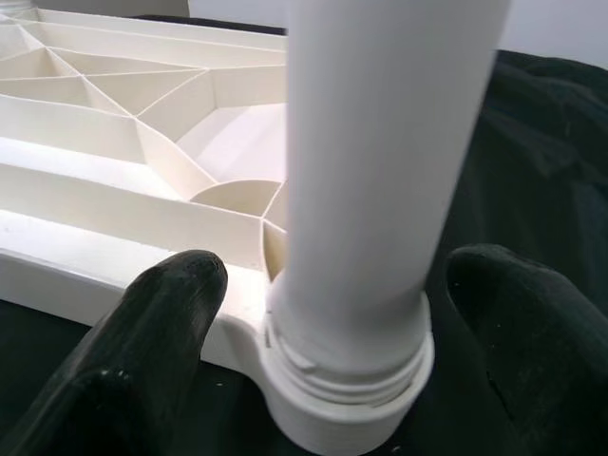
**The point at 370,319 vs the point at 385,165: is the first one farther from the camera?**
yes

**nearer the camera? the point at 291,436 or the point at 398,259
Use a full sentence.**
Of the point at 398,259 and the point at 291,436, the one nearer the lens is the point at 398,259.

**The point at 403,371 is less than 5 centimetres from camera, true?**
no

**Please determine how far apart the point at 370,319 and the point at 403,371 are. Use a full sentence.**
The distance from the point at 370,319 to the point at 403,371 is 2.0 centimetres.

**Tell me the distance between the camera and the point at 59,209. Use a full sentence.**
The point at 59,209 is at a depth of 17.0 centimetres.

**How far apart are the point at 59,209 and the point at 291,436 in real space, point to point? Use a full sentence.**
The distance of the point at 59,209 from the point at 291,436 is about 13.8 centimetres.

